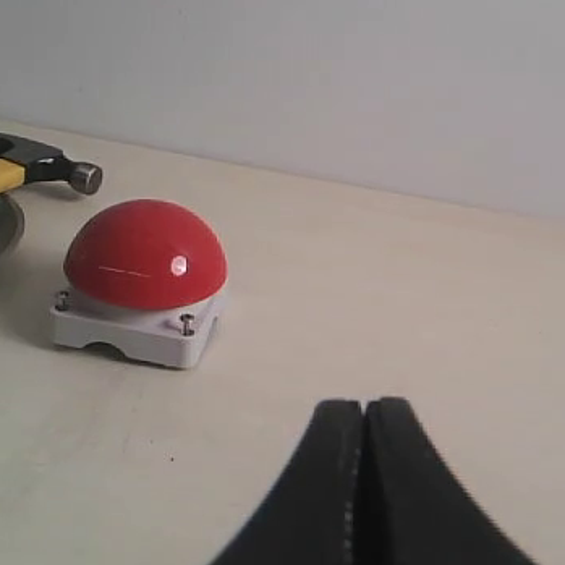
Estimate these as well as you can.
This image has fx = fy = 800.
Can I get the width of the red button? Reply in plain English.

About 8.5 centimeters.

